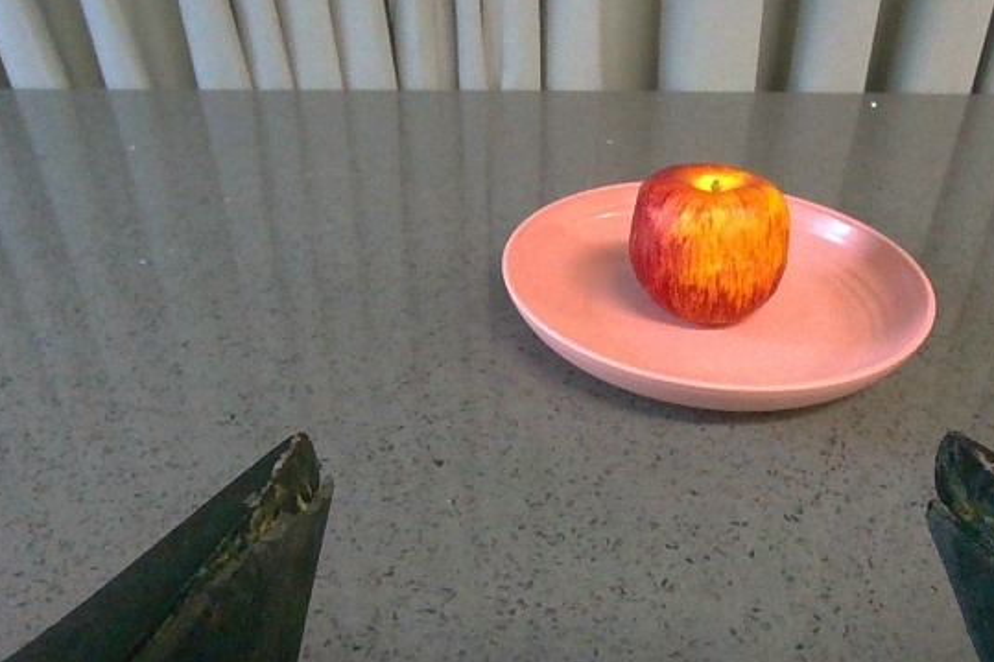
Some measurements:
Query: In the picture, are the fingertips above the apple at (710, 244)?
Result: No.
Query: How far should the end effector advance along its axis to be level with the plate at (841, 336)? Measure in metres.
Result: About 0.196 m.
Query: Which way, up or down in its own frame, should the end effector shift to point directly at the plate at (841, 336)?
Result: It's down in the gripper's frame.
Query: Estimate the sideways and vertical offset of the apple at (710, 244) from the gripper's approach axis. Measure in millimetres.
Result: Move the gripper 59 mm to the right and 66 mm down.
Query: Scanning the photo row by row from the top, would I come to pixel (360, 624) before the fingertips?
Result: No.
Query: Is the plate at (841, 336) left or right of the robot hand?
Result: Easy: right.
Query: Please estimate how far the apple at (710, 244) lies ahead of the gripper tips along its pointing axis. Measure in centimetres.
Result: Roughly 19.4 cm.
